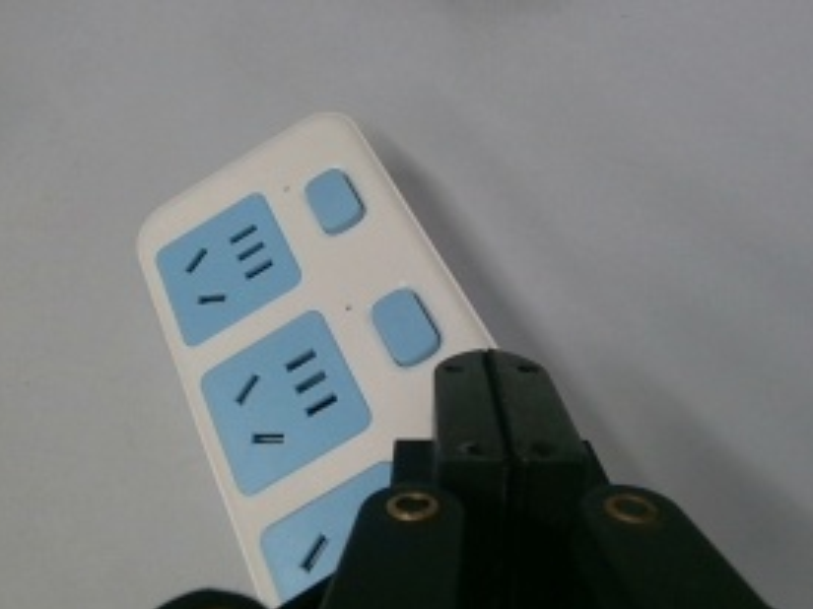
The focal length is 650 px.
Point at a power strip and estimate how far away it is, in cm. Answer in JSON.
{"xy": [311, 305], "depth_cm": 15.5}
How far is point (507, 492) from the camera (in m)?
0.076
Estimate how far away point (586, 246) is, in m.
0.175
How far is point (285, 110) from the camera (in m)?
0.221
